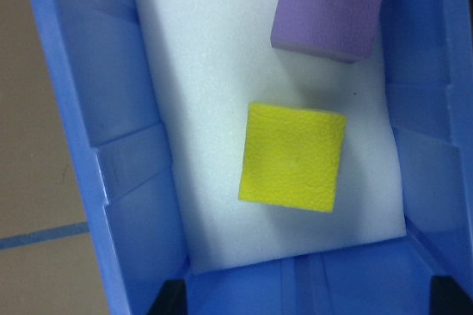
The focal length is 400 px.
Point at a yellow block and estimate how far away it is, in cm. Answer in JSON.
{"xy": [293, 145], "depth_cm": 24.2}
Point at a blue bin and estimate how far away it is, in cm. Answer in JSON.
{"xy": [356, 298], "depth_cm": 25.7}
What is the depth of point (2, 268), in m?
0.361
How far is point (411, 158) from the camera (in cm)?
27.3
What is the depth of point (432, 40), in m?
0.207
